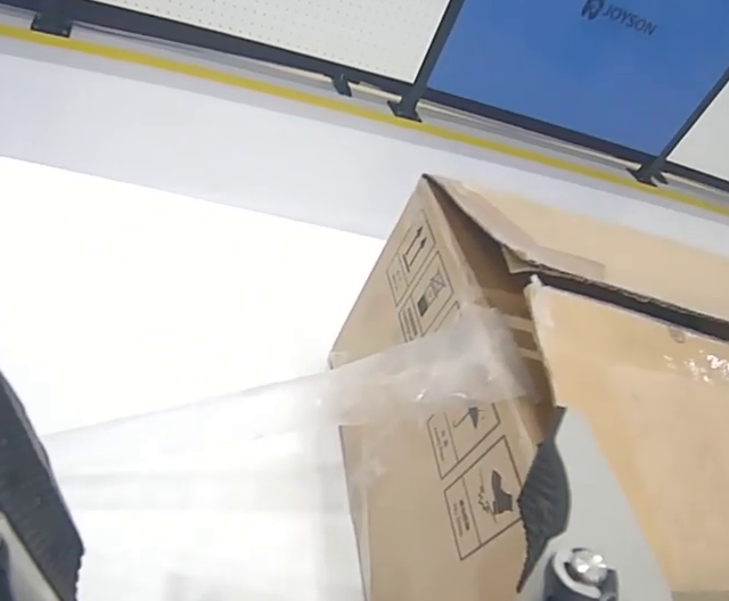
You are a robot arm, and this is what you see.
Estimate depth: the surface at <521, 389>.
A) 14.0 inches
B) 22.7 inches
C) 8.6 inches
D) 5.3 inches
C

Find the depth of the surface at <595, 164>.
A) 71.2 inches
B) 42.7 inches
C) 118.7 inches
C

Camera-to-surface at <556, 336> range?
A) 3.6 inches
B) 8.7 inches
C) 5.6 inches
B

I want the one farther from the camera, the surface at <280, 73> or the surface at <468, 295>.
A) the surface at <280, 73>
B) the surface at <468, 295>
A

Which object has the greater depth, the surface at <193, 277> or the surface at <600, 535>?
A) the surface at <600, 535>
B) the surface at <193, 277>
B

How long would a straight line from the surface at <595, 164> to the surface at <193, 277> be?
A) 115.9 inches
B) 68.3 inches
A

